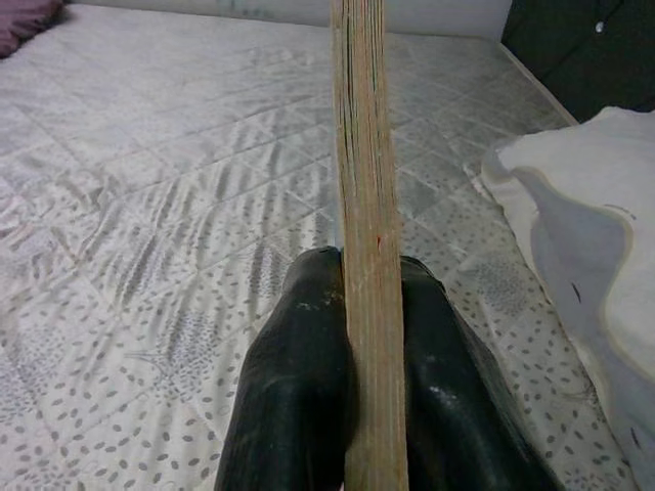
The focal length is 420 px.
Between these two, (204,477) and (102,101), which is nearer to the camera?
(204,477)

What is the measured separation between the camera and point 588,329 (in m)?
0.44

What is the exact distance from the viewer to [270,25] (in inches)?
46.95

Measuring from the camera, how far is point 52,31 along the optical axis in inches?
40.36

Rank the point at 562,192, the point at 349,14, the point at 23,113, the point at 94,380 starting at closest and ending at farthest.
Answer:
the point at 349,14
the point at 94,380
the point at 562,192
the point at 23,113

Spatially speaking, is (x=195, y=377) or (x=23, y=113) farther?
(x=23, y=113)

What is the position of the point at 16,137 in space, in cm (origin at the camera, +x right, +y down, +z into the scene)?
(-52.2, -17.7, 68.8)

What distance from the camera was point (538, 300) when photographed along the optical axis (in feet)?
1.75

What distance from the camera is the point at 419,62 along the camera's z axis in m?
1.08

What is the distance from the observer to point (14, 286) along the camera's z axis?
0.47 meters

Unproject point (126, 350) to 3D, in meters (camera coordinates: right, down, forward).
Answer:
(-0.209, 0.108, 0.422)

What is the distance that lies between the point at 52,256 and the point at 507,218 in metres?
0.62

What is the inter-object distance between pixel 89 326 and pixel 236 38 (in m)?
0.91

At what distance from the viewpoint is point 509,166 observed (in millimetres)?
614

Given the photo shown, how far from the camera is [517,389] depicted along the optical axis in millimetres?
440

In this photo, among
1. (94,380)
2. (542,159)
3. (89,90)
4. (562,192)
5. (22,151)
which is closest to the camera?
(94,380)

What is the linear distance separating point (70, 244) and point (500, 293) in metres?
0.55

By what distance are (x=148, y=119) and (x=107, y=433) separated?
1.897 ft

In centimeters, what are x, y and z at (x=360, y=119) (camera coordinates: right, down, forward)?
(0.5, -2.3, 7.6)

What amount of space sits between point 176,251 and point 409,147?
459mm

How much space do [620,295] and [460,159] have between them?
40.7 centimetres

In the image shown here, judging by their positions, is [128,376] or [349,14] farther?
[128,376]

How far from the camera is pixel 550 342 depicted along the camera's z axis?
48.7cm
